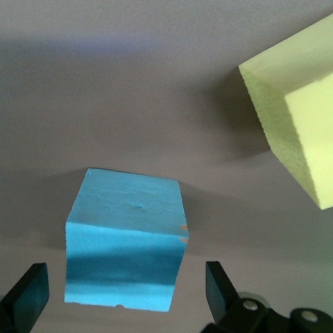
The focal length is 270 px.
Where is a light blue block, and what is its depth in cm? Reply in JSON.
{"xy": [124, 239], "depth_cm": 12.8}
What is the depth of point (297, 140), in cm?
10.4
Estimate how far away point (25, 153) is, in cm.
17.8
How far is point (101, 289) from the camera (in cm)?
14.3
